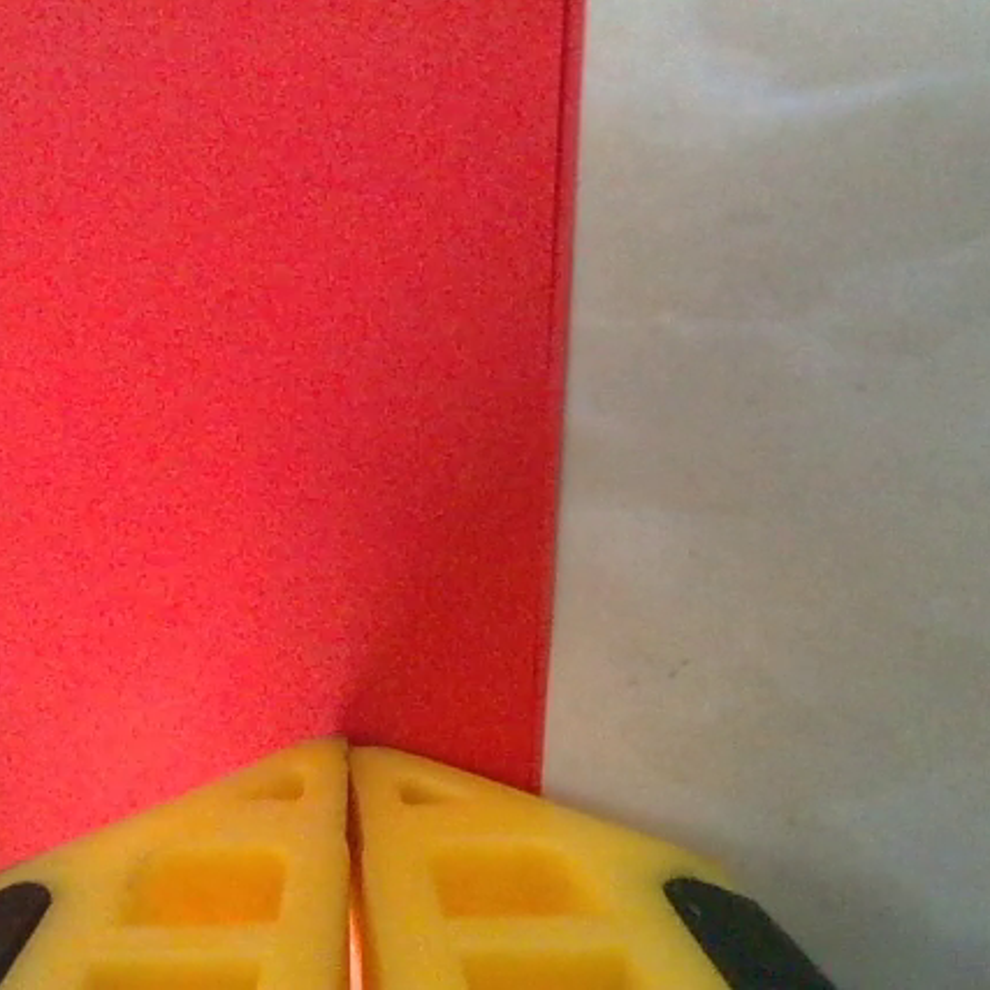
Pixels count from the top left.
the red sheet at 191,161 along-axis offset from the jaw tips (cm): 1.5
in-hand camera vertical offset from the gripper's centerline to the red sheet at 191,161 (cm; use signs: + is up): +6.0
